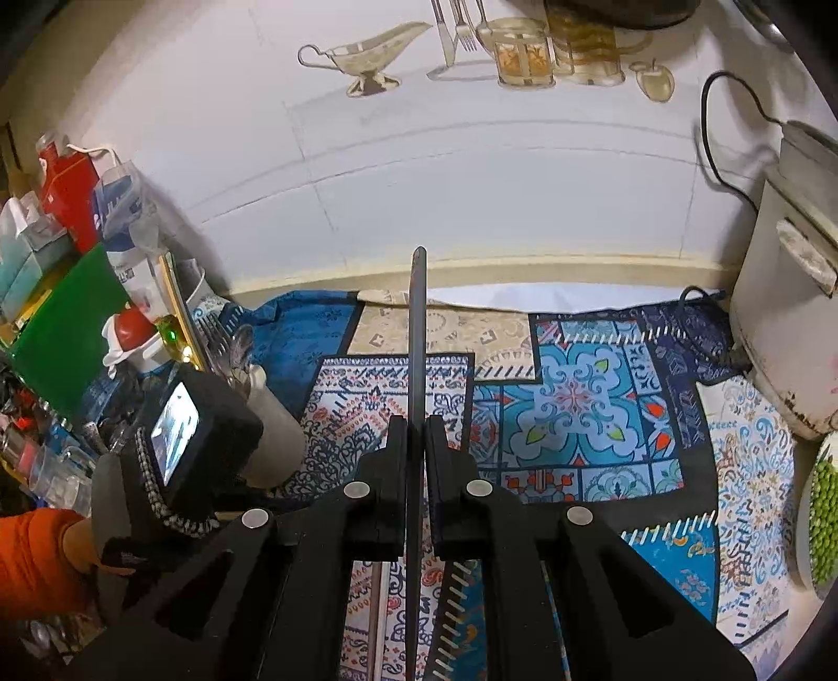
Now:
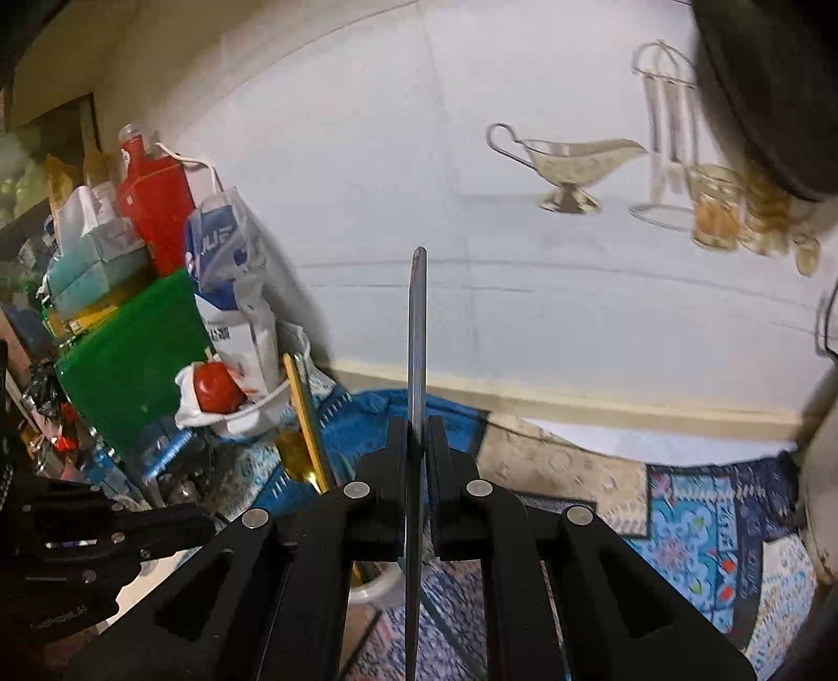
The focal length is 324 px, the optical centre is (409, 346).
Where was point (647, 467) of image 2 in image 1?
[530, 316]
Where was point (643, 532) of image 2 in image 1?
[531, 377]
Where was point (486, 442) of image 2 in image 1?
[362, 320]
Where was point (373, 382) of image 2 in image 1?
[265, 294]
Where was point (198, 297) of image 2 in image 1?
[109, 255]
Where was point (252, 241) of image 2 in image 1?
[144, 196]
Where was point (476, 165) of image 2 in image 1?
[294, 81]
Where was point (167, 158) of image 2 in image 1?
[77, 154]
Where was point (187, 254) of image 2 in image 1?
[95, 217]
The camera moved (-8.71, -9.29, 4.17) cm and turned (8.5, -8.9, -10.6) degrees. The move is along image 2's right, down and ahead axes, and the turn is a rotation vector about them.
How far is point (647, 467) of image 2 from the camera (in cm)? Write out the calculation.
Match in image 1: (530, 316)
Lens distortion: too large to triangulate
Depth: about 28.0 cm
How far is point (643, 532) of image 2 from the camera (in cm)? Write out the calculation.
Match in image 1: (531, 377)
Lens distortion: too large to triangulate
Depth: about 22.2 cm
